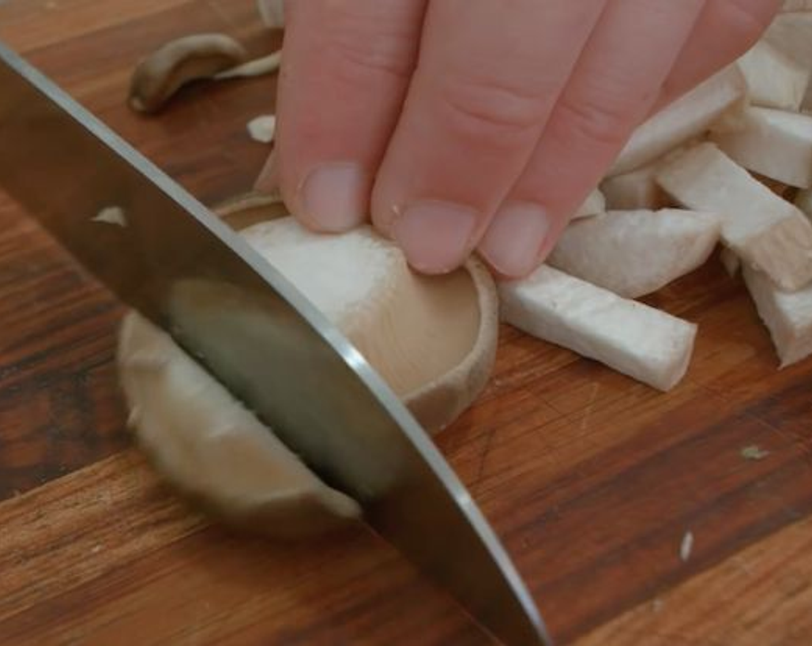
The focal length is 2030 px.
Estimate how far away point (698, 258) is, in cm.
33.3
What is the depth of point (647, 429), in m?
0.31
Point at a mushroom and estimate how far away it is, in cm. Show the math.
Position in the image: (372, 318)
Endpoints: (154, 458), (485, 270)
Span in pixels = sqrt((485 - 154)**2 + (458 - 270)**2) = 381 px
Actual span ~ 5.8 cm
Depth = focal length * actual span / span in pixels = 2030 * 5.8 / 381 = 30.9 cm
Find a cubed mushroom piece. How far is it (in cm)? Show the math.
Position in the image: (600, 325)
Endpoints: (499, 286), (690, 359)
Span in pixels = sqrt((690 - 499)**2 + (359 - 286)**2) = 204 px
Actual span ~ 3.2 cm
Depth = focal length * actual span / span in pixels = 2030 * 3.2 / 204 = 31.8 cm
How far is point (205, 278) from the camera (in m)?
0.30
